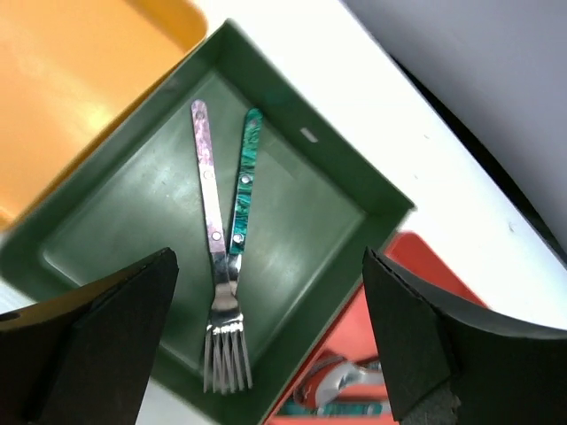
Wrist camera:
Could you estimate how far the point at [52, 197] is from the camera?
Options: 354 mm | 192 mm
192 mm
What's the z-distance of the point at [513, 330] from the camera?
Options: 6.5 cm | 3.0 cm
6.5 cm
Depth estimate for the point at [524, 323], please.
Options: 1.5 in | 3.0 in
3.0 in
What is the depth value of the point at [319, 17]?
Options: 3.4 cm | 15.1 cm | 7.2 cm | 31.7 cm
31.7 cm
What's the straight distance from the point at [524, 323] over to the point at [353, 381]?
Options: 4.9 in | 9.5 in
9.5 in
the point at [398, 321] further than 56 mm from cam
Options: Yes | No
Yes
